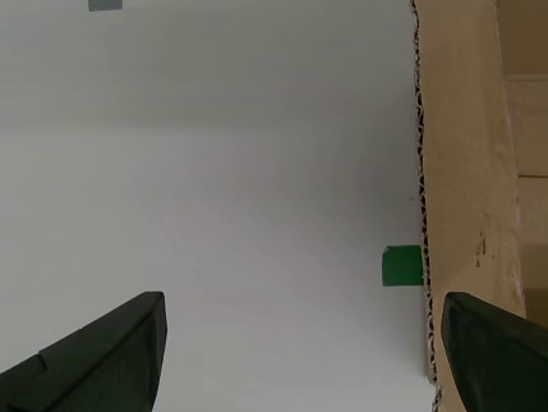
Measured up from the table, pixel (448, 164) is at 156 mm.
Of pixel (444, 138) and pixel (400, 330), pixel (400, 330) is lower.
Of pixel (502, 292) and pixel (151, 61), pixel (151, 61) is lower.
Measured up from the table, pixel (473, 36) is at 134 mm.
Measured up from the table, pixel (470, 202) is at 146 mm.
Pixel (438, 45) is 157 mm above the table.
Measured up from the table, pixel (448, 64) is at 152 mm.
